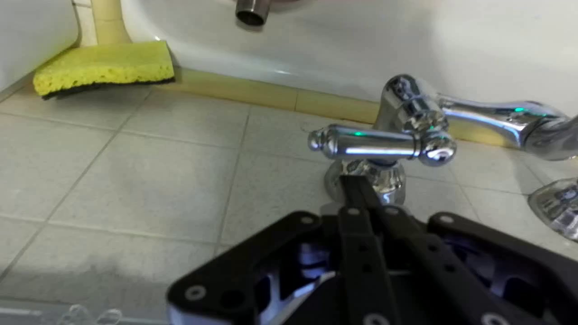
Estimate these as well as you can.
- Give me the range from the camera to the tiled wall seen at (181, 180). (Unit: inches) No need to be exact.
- 10 in.
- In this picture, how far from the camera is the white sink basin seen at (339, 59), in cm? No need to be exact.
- 42 cm.
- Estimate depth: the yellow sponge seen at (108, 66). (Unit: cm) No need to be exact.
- 30 cm.
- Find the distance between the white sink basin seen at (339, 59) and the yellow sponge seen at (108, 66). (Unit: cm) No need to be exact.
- 26 cm.
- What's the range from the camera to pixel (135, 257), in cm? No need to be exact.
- 20 cm.
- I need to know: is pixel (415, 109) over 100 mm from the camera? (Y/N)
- Y.
